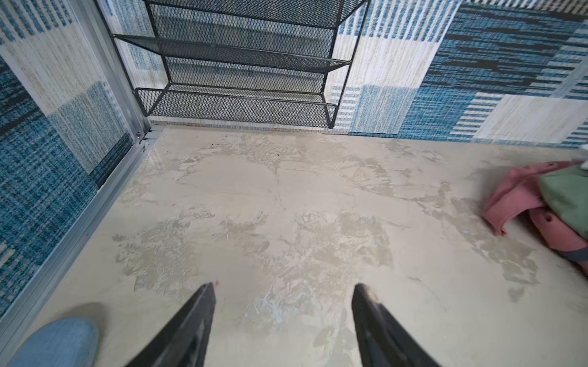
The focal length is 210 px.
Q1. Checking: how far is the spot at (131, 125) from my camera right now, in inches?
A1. 18.5 in

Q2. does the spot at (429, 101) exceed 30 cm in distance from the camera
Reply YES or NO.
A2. YES

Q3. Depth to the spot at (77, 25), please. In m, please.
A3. 0.337 m

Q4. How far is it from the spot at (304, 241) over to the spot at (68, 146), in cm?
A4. 40.1 cm

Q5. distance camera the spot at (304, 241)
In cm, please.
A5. 30.3 cm

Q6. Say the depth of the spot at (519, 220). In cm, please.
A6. 36.1 cm

